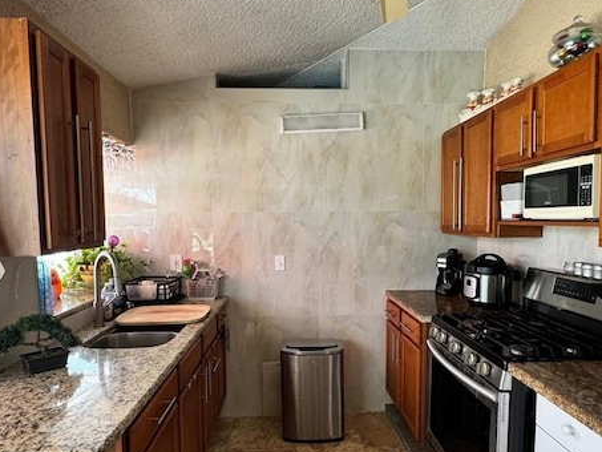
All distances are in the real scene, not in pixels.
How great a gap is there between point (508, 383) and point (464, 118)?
1.82 m

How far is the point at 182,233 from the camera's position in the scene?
10.1 ft

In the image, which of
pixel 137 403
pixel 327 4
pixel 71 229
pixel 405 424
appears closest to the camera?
pixel 137 403

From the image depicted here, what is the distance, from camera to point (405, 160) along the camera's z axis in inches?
124

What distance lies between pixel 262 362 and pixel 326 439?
2.40ft

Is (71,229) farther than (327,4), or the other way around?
(327,4)

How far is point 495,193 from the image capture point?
2.34 meters

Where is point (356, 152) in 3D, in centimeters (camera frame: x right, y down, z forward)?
(43, -56, 312)

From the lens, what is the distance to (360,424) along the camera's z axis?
2935mm

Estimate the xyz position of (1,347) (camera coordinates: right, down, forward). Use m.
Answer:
(-1.08, 0.44, 1.46)

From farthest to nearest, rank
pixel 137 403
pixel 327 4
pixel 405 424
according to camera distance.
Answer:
1. pixel 405 424
2. pixel 327 4
3. pixel 137 403

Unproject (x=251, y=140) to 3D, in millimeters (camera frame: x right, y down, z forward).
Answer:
(-367, -638, 3084)

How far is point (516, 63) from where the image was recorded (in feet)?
8.85

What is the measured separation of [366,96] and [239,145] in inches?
40.3

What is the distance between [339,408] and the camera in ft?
9.03

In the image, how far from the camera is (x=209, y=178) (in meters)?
3.08

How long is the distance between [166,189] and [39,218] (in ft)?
5.56

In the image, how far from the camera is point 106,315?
2425mm

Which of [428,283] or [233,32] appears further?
[428,283]

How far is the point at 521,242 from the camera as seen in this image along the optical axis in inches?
105

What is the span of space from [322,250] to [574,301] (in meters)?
1.66

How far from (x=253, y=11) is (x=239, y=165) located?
112 cm

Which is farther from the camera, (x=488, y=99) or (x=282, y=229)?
(x=282, y=229)
